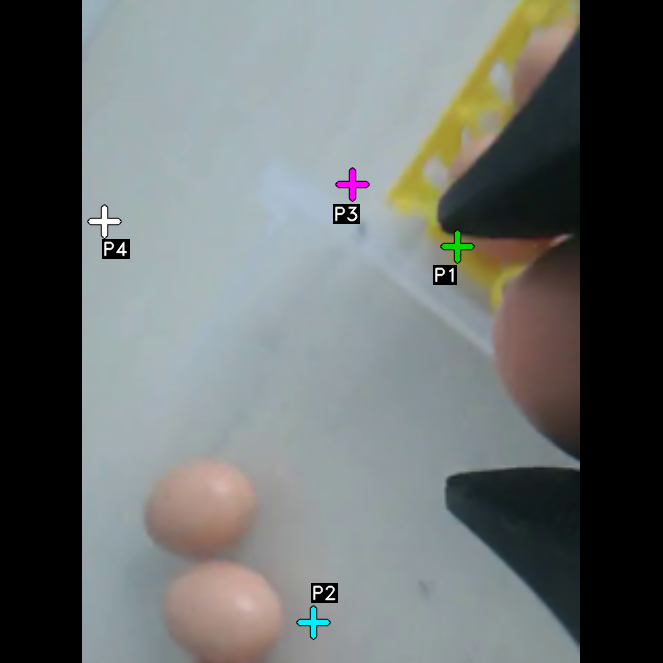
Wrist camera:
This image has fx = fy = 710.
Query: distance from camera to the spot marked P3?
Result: 36.4 cm
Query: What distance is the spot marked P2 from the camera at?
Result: 32.5 cm
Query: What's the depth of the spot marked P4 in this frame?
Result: 43.8 cm
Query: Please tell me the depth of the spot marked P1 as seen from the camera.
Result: 28.7 cm
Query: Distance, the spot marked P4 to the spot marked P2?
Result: 26.8 cm
